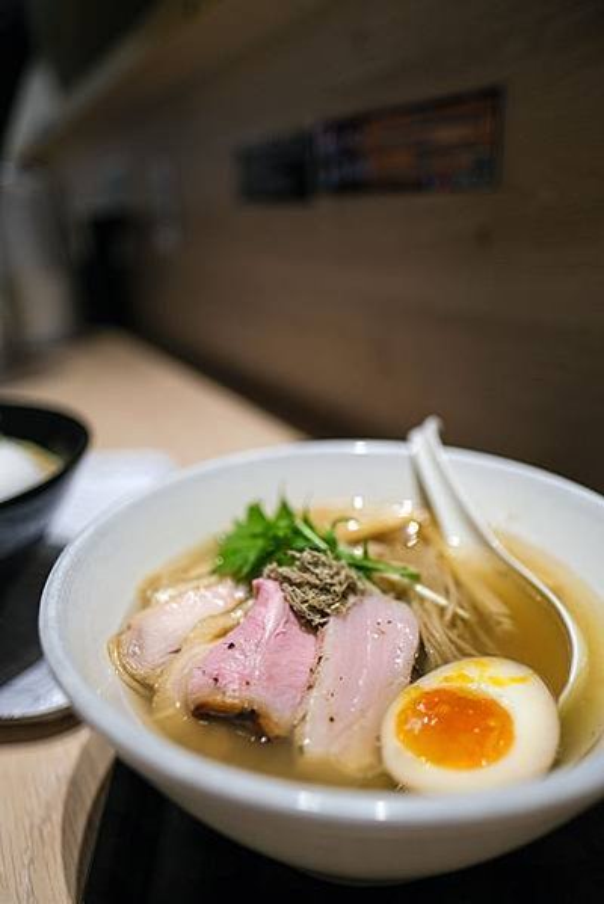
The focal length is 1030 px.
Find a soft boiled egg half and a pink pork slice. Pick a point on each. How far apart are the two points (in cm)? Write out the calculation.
Soft boiled egg half: at (471, 728), depth ~ 29.1 cm
Pink pork slice: at (358, 682), depth ~ 31.3 cm
Offset across the image ~ 3.2 cm
Depth offset = 31.3 - 29.1 = 2.2 cm
Total distance = sqrt(offset across the image**2 + depth offset**2) = sqrt(3.2**2 + 2.2**2) = 3.9 cm
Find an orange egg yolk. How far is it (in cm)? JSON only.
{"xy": [455, 728], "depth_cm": 29.1}
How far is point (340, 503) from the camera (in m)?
0.42
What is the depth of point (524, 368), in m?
0.44
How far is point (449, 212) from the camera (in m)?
0.46
